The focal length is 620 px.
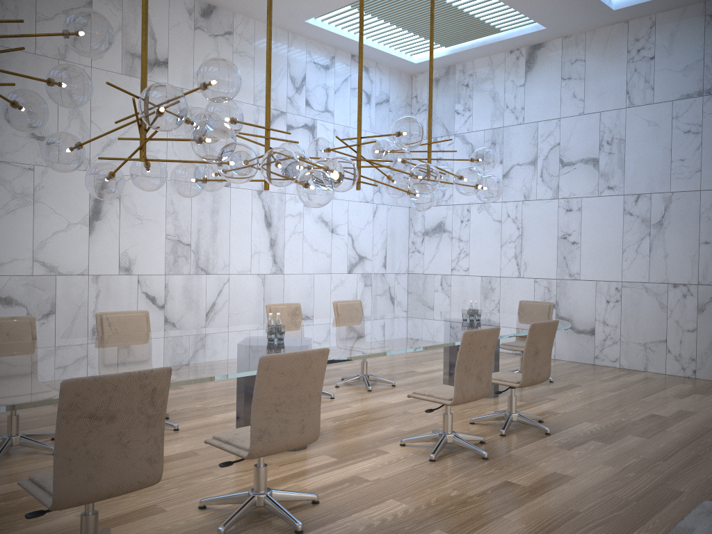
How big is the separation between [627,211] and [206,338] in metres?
6.52

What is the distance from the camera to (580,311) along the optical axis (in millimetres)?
9333

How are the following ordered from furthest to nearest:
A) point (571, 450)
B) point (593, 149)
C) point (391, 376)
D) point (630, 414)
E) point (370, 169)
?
point (370, 169)
point (593, 149)
point (391, 376)
point (630, 414)
point (571, 450)

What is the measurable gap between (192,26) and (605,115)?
6019 mm

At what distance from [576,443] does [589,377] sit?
3277 mm

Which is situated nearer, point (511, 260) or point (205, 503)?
point (205, 503)

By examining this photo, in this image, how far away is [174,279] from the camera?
8252 mm

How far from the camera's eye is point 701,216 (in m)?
8.17

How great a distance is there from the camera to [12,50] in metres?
3.59

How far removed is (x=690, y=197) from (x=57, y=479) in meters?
8.28

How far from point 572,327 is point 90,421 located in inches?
319

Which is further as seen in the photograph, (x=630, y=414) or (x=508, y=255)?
(x=508, y=255)

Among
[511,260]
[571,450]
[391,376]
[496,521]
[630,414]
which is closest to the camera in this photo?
[496,521]

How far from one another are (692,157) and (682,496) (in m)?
5.69

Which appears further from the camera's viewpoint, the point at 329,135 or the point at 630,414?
the point at 329,135

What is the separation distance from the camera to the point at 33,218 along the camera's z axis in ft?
22.9

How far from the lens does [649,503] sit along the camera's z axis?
3.90 meters

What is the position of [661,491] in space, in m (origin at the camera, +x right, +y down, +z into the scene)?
(2.03, 1.49, 4.09)

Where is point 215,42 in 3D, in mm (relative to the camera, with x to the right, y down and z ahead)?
(-1957, -3142, 8613)

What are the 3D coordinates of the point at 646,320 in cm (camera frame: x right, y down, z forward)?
(408, 76, 865)

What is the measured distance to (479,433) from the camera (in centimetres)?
539

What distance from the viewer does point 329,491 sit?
3.99 metres

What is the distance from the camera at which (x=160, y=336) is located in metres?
5.08
